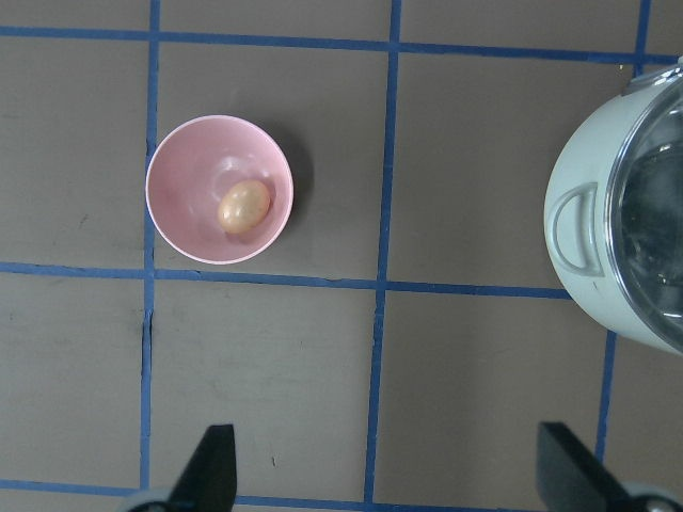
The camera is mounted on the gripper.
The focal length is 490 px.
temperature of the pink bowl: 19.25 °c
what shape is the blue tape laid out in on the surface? the tape makes a grid of rectangles.
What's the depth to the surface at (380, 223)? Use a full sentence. The surface at (380, 223) lies at roughly 0.502 meters from the camera.
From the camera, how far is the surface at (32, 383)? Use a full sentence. The surface at (32, 383) lies at roughly 0.522 meters from the camera.
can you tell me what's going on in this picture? a camera looks down on a grey-brown surface marked with blue tape lines, with a pink bowl holding an egg-like object on the left, a white pot with a clear lid on the right, and two dark gripper fingers at the bottom.
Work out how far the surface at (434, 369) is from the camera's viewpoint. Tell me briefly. The surface at (434, 369) is at a depth of 0.512 meters.
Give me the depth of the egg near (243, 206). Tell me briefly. The camera depth at the egg near (243, 206) is 0.468 meters.
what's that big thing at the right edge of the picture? it's a white pot with a clear lid, partly cut off by the edge.
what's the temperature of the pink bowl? the pink bowl is at 19.25 °c.
